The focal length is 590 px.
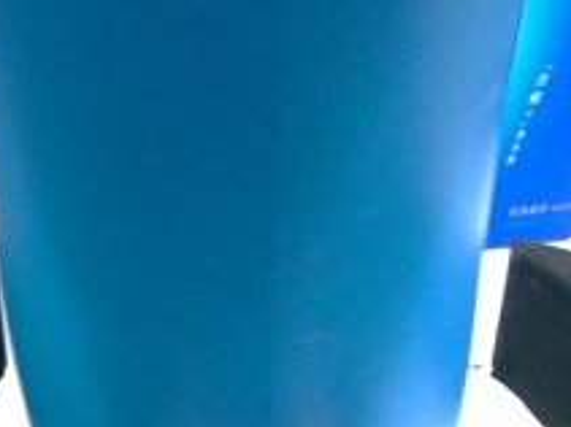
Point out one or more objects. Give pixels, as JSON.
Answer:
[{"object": "blue bottle", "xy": [231, 222]}]

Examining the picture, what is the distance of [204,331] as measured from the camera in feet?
0.218

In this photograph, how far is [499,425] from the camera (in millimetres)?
260

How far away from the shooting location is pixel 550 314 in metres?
0.089

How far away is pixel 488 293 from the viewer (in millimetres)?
339
